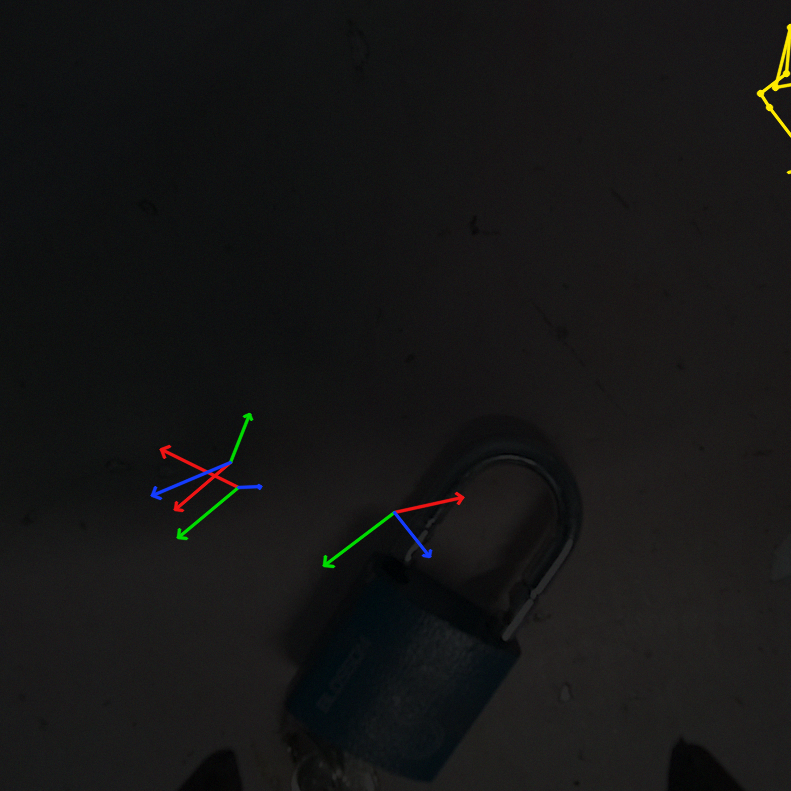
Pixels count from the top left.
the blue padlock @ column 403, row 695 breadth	0.04 m.
